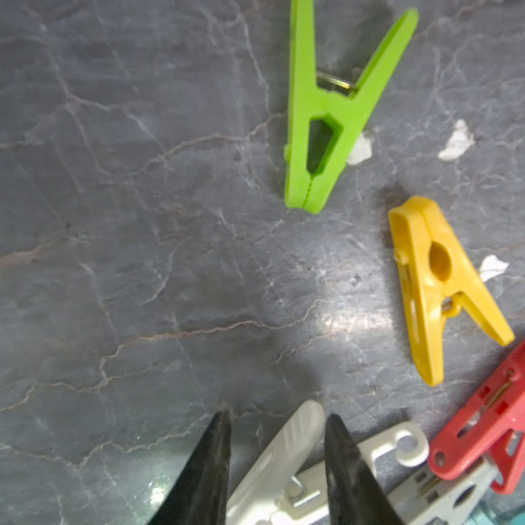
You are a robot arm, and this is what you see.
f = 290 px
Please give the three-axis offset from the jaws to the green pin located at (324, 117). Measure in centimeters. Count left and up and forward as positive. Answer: -1, 8, 2
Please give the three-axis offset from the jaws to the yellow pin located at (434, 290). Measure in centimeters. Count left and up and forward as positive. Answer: -4, 4, 1
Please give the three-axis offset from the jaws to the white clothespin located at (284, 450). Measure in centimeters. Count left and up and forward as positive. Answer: 0, -1, 0
